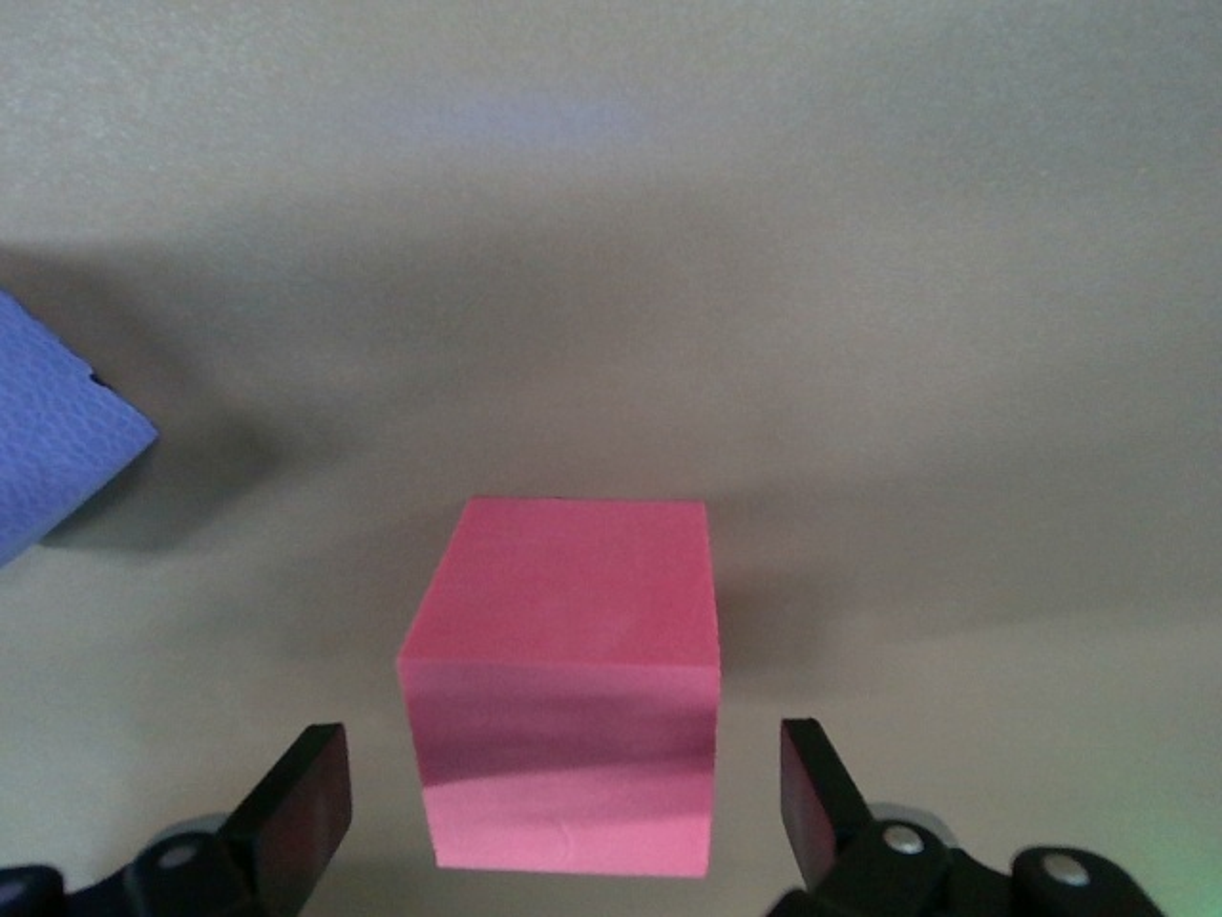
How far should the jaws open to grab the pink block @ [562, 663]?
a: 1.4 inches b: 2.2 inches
b: 2.2 inches

